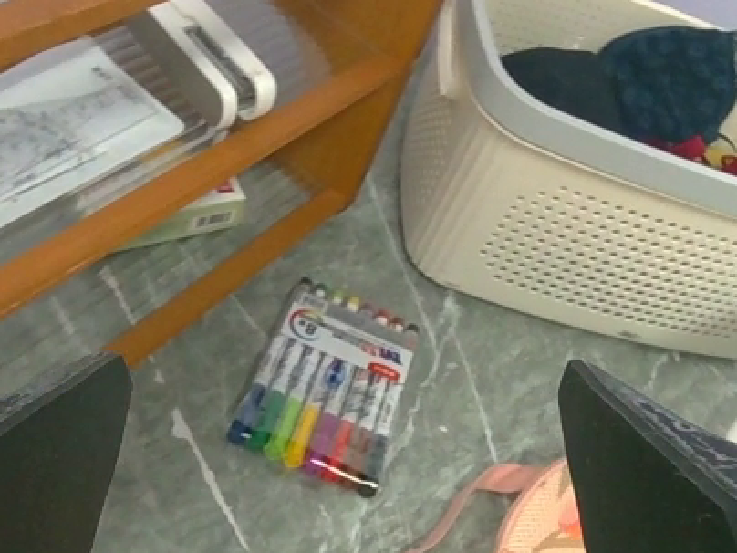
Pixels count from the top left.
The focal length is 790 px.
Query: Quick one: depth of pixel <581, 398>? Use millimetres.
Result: It's about 134 millimetres away.
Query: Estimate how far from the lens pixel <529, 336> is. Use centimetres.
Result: 62.3 centimetres or so.
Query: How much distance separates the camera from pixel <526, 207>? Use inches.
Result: Pixel <526, 207> sits about 21.1 inches away.
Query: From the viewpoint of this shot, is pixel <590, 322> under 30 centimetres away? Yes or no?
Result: No.
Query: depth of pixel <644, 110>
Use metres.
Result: Estimated at 0.725 metres.
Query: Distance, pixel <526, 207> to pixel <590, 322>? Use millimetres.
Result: Somewhere around 141 millimetres.
